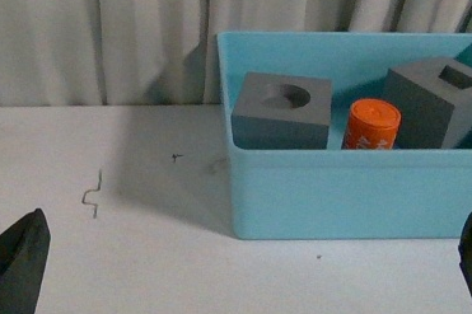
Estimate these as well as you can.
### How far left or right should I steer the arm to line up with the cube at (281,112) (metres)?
0.066 meters right, more or less.

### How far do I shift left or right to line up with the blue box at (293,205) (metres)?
My estimate is 0.069 meters right.

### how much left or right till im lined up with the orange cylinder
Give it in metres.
Maybe 0.148 meters right.

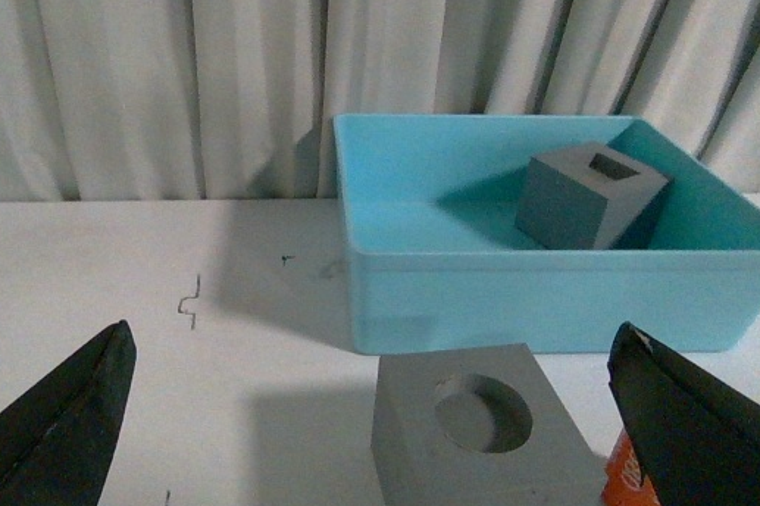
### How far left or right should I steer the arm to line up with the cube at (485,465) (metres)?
0.076 meters right, more or less.

